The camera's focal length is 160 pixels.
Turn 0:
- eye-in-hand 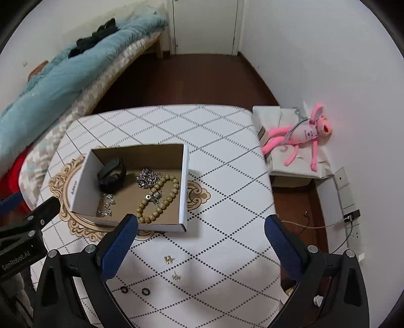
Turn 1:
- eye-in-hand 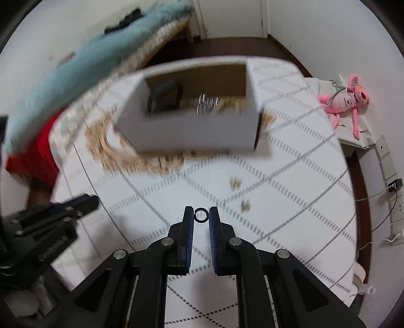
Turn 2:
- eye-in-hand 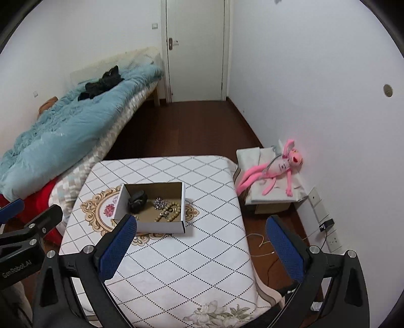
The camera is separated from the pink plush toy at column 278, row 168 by 0.794 metres.
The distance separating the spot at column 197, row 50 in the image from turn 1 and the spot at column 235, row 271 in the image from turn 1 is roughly 1.882 metres.
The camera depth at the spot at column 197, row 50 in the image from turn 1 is 1.337 metres.
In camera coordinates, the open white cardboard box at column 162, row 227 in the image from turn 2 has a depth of 0.341 metres.
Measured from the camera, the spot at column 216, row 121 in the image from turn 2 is 1.721 metres away.
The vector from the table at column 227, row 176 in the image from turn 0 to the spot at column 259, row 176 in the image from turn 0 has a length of 0.062 metres.
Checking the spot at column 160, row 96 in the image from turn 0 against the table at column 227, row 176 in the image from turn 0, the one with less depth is the table at column 227, row 176 in the image from turn 0.
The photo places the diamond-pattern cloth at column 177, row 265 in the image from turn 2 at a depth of 0.311 metres.
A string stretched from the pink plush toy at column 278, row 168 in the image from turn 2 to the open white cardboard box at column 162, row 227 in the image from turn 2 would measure 0.706 metres.
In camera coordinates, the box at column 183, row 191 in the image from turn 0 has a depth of 0.187 metres.
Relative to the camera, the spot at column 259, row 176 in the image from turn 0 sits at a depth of 0.276 metres.
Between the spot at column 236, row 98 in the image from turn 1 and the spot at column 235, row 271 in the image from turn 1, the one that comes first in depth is the spot at column 235, row 271 in the image from turn 1.
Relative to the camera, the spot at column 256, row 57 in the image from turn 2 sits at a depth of 1.035 metres.
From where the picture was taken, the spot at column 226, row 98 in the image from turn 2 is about 2.200 metres away.
